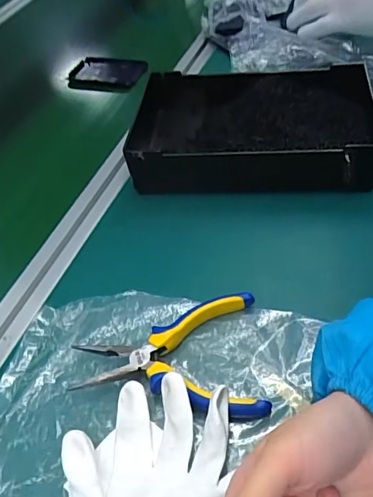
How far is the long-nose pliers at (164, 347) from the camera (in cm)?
34.3
